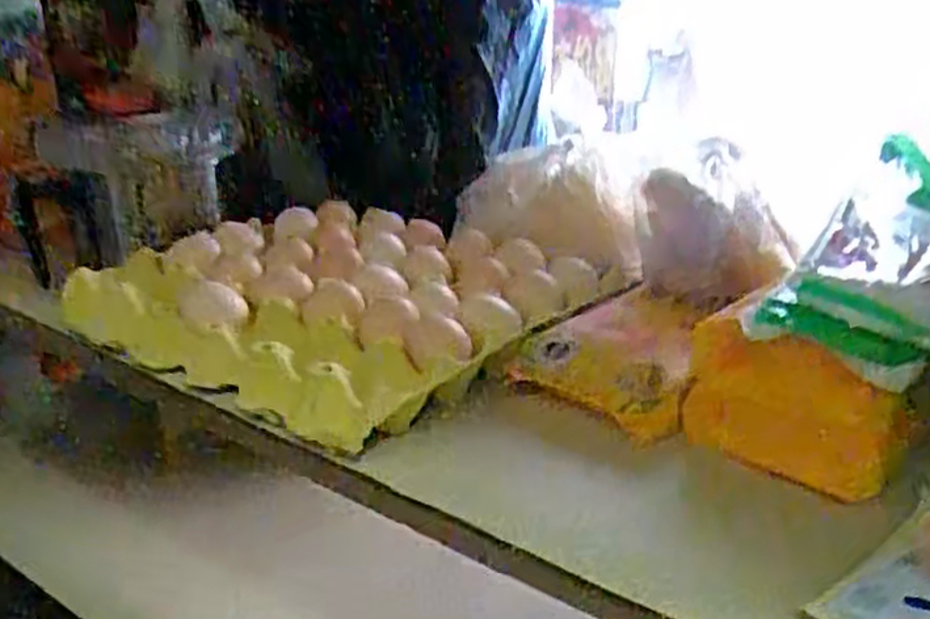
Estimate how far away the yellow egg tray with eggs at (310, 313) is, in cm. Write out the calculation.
Edge pixels: (60, 299), (629, 277)
Actual span ≈ 40.8 cm
Apparent span = √((629 - 60)² + (299 - 277)²) = 569 px
Focal length ≈ 920 px
Depth = focal length × actual span / apparent span = 920 × 40.8 / 569 = 66.0 cm
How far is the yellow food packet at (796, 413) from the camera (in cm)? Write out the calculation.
Edge pixels: (691, 349), (909, 442)
Actual span ≈ 12.8 cm
Apparent span = √((909 - 691)² + (442 - 349)²) = 237 px
Depth = focal length × actual span / apparent span = 920 × 12.8 / 237 = 49.7 cm
